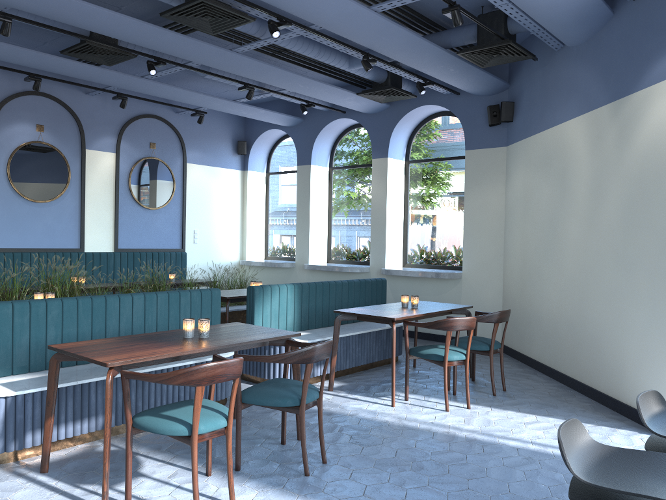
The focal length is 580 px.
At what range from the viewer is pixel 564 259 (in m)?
5.91

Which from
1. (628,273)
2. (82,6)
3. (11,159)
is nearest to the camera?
(628,273)

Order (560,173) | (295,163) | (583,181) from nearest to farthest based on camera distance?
(583,181) < (560,173) < (295,163)

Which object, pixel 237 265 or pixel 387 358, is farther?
pixel 237 265

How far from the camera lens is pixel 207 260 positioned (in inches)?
407

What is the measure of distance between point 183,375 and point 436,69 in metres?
5.00

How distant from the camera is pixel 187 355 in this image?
3506 mm

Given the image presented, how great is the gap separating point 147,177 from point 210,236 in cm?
159

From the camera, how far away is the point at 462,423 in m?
4.51

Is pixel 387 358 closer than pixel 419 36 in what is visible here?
No

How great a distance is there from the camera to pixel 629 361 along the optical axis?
4770 millimetres

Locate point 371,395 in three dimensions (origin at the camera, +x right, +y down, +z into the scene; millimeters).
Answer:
(347, 1327, 5265)

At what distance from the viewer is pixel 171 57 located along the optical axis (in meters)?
7.17

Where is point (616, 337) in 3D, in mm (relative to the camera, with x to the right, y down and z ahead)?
(2438, 753, 4965)

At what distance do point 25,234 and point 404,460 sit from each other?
6532mm

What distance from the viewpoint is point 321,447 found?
364cm

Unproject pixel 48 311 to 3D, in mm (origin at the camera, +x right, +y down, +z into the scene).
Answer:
(-1999, 432, 4052)

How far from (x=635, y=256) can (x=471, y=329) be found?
1.45 meters

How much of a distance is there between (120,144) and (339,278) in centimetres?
402

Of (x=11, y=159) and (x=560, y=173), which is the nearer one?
(x=560, y=173)

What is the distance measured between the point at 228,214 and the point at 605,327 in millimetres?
7172

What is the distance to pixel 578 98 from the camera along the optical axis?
5695mm

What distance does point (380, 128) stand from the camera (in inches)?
349
